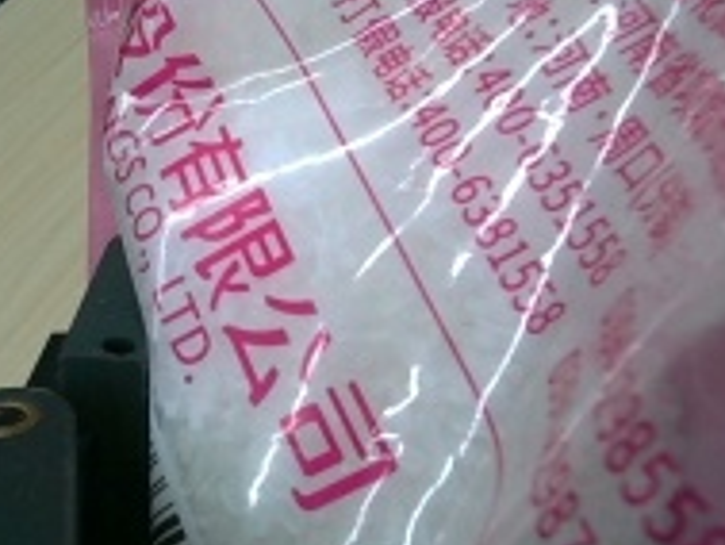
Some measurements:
[request] What's the spatial distance between the surface at (136, 466) and the bag at (454, 312)? Use a full sentence.
[reply] distance from the surface at (136, 466) to the bag at (454, 312) is roughly 4 cm
[request] What is the direct line distance between the surface at (347, 397) and the surface at (327, 312)? Use a full sentence.
[reply] The surface at (347, 397) and the surface at (327, 312) are 1 cm apart.
[request] Tell me the distance from the viewpoint to the surface at (151, 535). Use a full sentence.
[reply] Seen from the camera, the surface at (151, 535) lies at a depth of 8 cm.
[request] Please compute the straight-line distance between the surface at (350, 297) and the surface at (285, 504). Use a full sentence.
[reply] The distance from the surface at (350, 297) to the surface at (285, 504) is 2 cm.
[request] Seen from the camera, which is farther off, the surface at (136, 466) or the surface at (216, 1)? Use a full sentence.
[reply] Of the two, the surface at (136, 466) and the surface at (216, 1), the farther is the surface at (216, 1).
[request] What distance separates the surface at (216, 1) from the surface at (151, 535)? Use a full sentence.
[reply] The surface at (151, 535) lies at a distance from the surface at (216, 1) of about 6 cm.
[request] Let me know the depth of the bag at (454, 312). Use a full sentence.
[reply] From where the picture was taken, the bag at (454, 312) is about 8 cm away.
